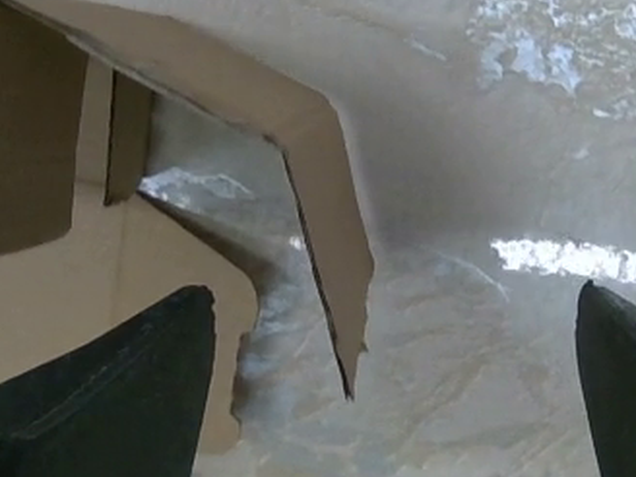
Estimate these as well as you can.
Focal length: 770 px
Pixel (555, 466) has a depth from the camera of 9.6 inches.
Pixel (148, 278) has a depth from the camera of 9.4 inches.
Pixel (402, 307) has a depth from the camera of 9.2 inches.
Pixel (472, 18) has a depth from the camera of 8.2 inches.
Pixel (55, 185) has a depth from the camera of 6.7 inches.
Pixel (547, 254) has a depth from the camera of 8.8 inches.
